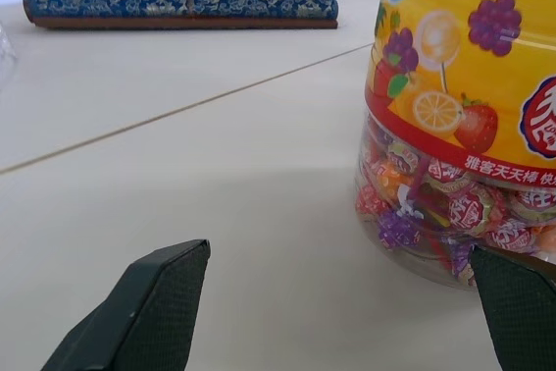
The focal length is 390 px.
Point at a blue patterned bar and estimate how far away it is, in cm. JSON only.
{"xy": [181, 10], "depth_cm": 35.1}
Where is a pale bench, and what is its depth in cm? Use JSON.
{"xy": [246, 191], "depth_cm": 20.0}
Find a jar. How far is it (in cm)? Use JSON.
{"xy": [490, 142], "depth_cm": 12.0}
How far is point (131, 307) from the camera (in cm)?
6.4
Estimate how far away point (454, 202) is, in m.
0.144
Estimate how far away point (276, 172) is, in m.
0.214
